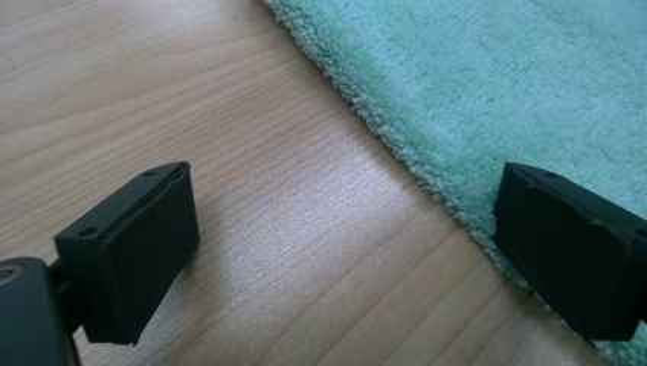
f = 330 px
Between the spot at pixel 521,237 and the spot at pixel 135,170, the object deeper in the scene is the spot at pixel 135,170.
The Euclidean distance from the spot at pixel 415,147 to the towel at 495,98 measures 3 centimetres.
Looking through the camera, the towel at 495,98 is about 11 centimetres away.
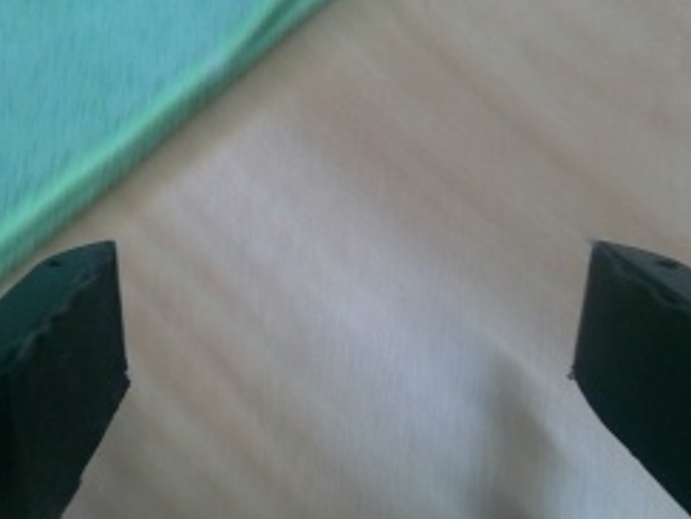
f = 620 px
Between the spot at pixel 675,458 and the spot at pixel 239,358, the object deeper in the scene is the spot at pixel 239,358.
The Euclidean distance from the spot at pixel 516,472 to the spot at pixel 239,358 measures 6 centimetres.
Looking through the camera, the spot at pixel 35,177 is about 14 centimetres away.
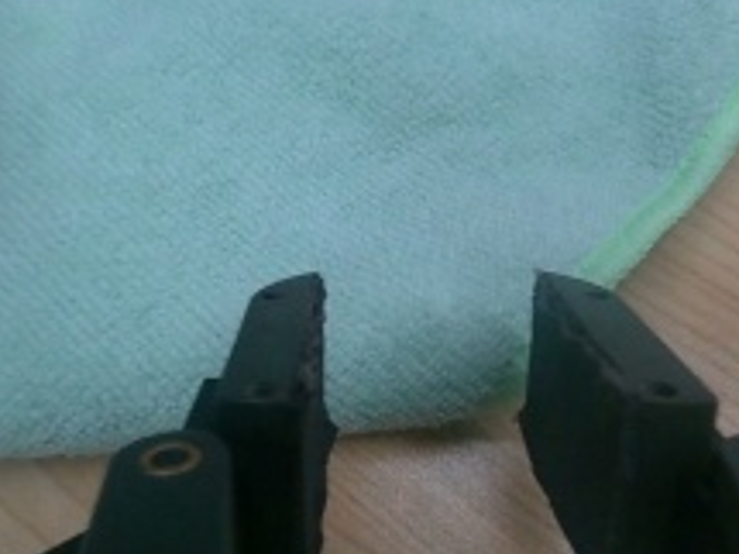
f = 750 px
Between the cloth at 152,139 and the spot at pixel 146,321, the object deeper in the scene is the cloth at 152,139.
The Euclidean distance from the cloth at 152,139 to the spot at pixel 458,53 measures 7 centimetres.
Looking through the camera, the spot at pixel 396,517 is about 12 centimetres away.
